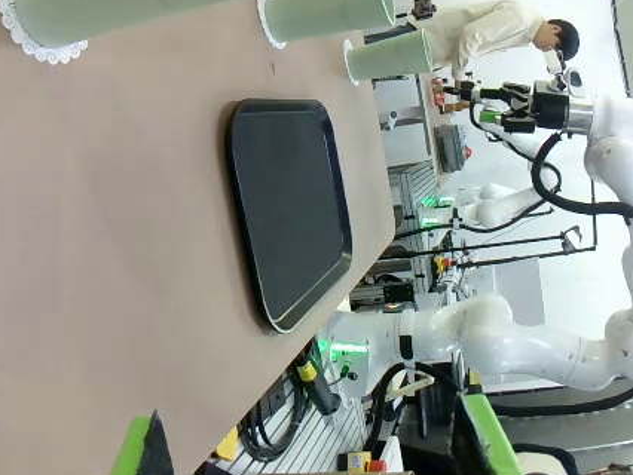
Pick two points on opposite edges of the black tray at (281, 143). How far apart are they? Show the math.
Real size ~ 28.0 cm
Edge pixels: (272, 101), (310, 308)
Size in pixels = sqrt((310 - 272)**2 + (308 - 101)**2) = 210 px
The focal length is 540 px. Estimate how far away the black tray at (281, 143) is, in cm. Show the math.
Distance from the camera = focal length * real size / size in pixels = 540 * 28.0 / 210 = 72.0 cm
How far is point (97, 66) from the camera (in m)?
0.37
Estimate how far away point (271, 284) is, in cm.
62.0
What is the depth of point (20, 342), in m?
0.27
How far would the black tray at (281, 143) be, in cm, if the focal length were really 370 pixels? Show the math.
Distance from the camera = focal length * real size / size in pixels = 370 * 28.0 / 210 = 49.3 cm
